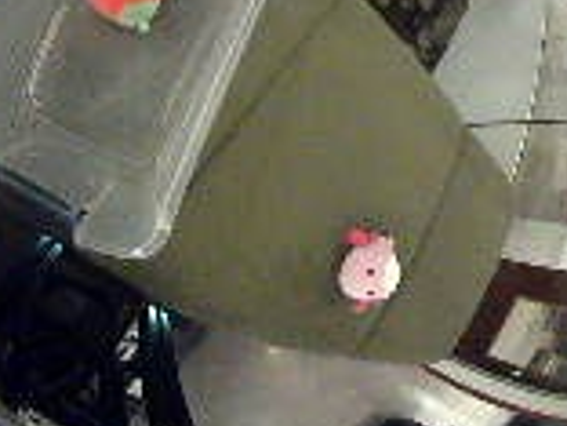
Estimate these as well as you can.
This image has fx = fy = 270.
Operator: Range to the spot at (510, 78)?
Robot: 2.197 metres.
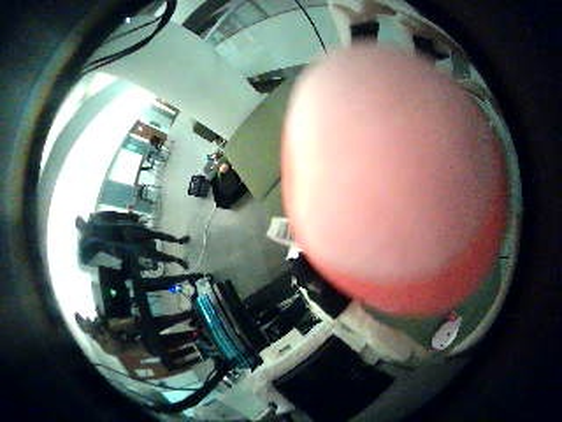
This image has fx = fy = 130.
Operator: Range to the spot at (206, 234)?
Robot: 1.535 metres.
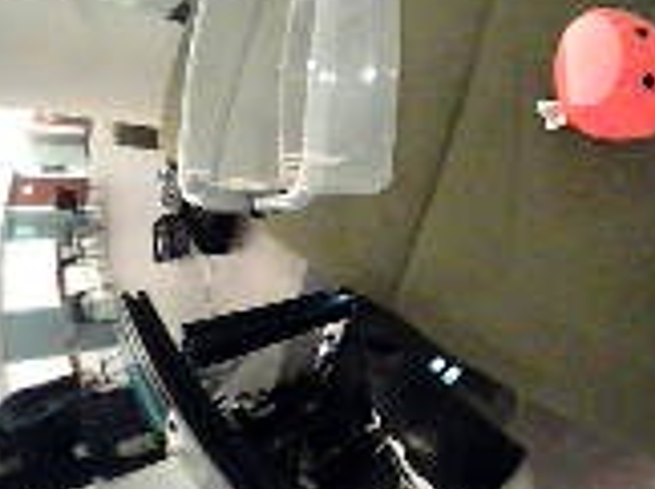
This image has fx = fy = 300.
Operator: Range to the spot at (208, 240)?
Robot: 1.611 metres.
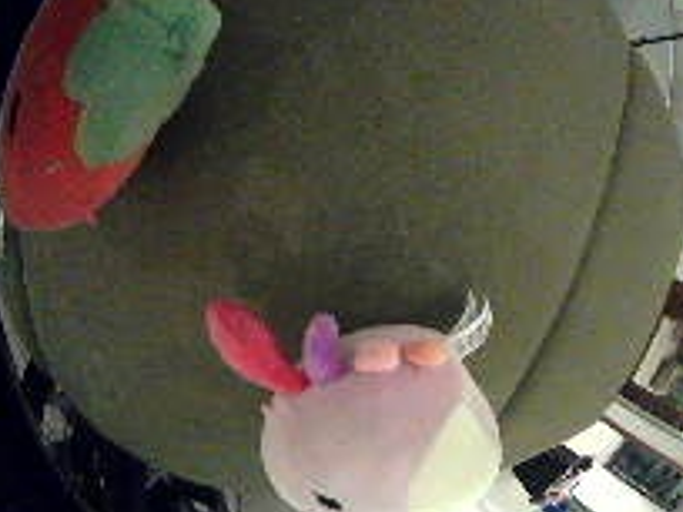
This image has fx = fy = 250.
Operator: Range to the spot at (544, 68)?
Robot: 0.113 metres.
